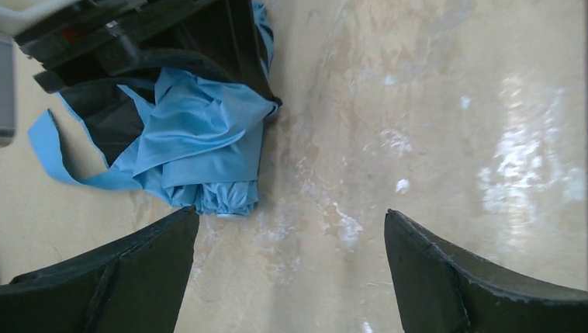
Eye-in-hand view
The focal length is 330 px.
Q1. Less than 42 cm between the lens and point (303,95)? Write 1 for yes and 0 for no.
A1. 1

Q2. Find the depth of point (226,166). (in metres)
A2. Roughly 0.199 m

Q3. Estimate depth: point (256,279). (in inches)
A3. Roughly 9.5 in

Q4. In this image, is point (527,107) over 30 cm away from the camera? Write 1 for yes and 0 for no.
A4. 0

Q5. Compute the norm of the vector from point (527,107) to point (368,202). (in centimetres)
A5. Roughly 12.0 cm

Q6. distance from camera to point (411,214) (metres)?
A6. Roughly 0.218 m

